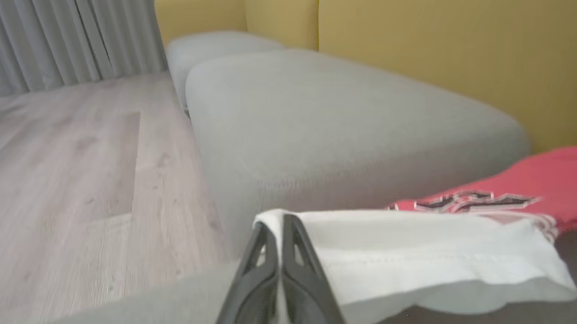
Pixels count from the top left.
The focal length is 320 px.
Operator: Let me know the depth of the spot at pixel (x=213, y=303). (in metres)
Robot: 0.23 meters
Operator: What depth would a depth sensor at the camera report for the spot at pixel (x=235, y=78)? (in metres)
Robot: 0.95 meters
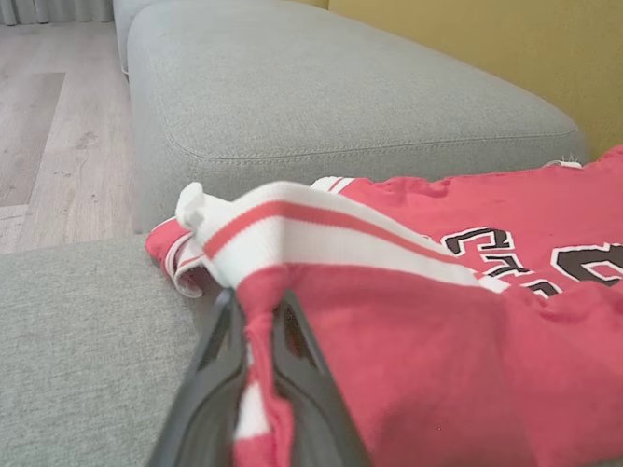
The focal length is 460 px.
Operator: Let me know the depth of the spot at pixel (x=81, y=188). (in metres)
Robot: 1.04 meters
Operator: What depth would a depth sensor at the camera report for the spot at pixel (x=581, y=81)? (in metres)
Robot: 0.68 meters
